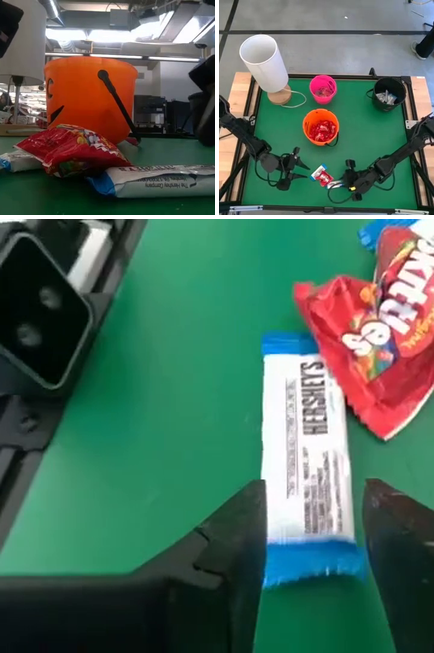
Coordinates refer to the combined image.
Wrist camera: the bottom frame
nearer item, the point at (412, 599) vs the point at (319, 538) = point at (412, 599)
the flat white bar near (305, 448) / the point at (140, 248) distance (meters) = 0.149
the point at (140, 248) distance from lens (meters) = 0.213
